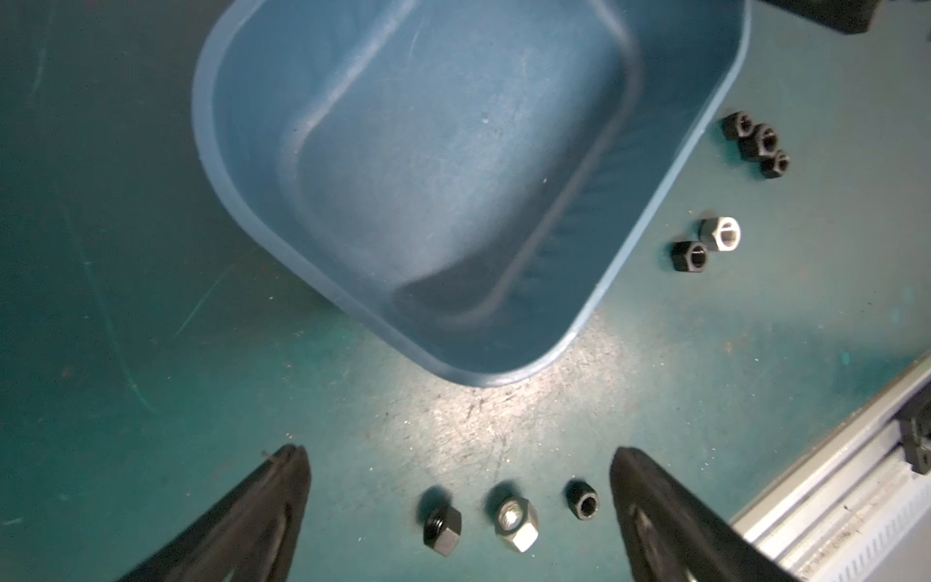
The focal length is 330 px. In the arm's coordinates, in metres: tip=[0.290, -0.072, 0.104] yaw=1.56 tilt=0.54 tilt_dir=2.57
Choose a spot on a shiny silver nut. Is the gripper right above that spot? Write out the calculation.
Shiny silver nut: at (515, 524)
Spot straight below the gripper: (411, 375)
Error right in the image ≈ 0.062 m
Error up in the image ≈ -0.091 m
Image right, in the arm's axes = (cos(yaw), sin(yaw)) = (cos(1.56), sin(1.56)) = (0.011, 1.000)
Image up, in the arm's axes = (-sin(yaw), cos(yaw)) = (-1.000, 0.011)
Move = error right · image right + error up · image up = 0.062 · (0.011, 1.000) + (-0.091) · (-1.000, 0.011) = (0.092, 0.061) m
Goal = tip + move = (0.290, -0.072) + (0.092, 0.061) = (0.382, -0.011) m
Length of the move = √(0.092² + 0.061²) = 0.110 m
Lined up (within 0.02 m)? 0.110 ≥ 0.02, so no
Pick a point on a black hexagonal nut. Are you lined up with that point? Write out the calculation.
Black hexagonal nut: at (758, 146)
Spot straight below the gripper: (411, 375)
Error right in the image ≈ 0.256 m
Error up in the image ≈ 0.141 m
Image right, in the arm's axes = (cos(yaw), sin(yaw)) = (cos(1.56), sin(1.56)) = (0.011, 1.000)
Image up, in the arm's axes = (-sin(yaw), cos(yaw)) = (-1.000, 0.011)
Move = error right · image right + error up · image up = 0.256 · (0.011, 1.000) + 0.141 · (-1.000, 0.011) = (-0.138, 0.258) m
Goal = tip + move = (0.290, -0.072) + (-0.138, 0.258) = (0.152, 0.186) m
Length of the move = √((-0.138)² + 0.258²) = 0.293 m
Lined up (within 0.02 m)? 0.293 ≥ 0.02, so no
